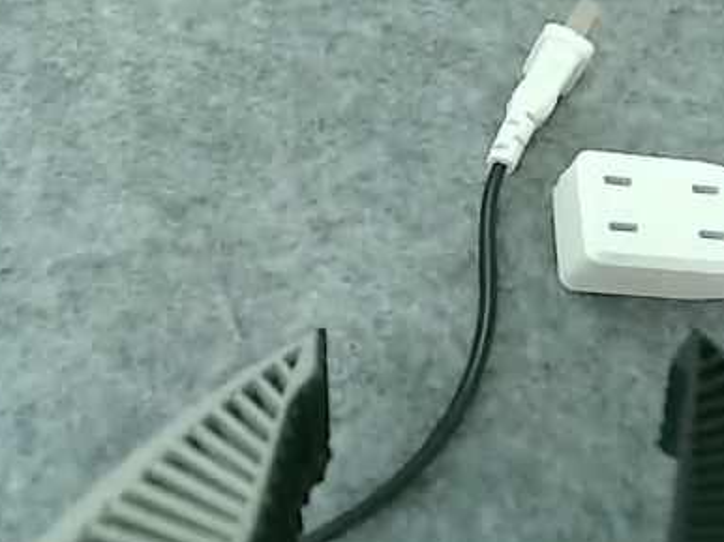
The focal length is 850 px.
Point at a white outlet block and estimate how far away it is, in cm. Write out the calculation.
Position in the image: (666, 222)
Endpoints: (666, 296), (677, 159)
Apparent span = √((677 - 666)² + (296 - 159)²) = 137 px
Actual span ≈ 3.1 cm
Distance = focal length × actual span / apparent span = 850 × 3.1 / 137 = 19.2 cm
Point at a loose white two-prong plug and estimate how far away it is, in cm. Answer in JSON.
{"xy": [554, 62], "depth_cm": 20.9}
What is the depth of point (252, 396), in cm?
11.1
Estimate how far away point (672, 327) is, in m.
0.195
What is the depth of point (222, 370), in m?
0.174
